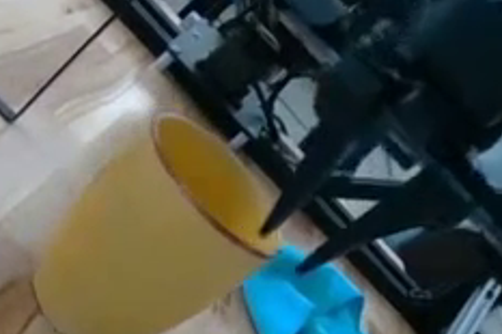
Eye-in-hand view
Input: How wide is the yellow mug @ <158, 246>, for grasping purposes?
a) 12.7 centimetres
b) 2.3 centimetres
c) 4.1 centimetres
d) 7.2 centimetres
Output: d) 7.2 centimetres
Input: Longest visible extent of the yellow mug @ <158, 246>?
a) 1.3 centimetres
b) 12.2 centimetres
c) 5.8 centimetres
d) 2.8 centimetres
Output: b) 12.2 centimetres
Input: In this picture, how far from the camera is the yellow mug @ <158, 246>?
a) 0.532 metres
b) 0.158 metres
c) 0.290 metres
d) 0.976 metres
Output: c) 0.290 metres
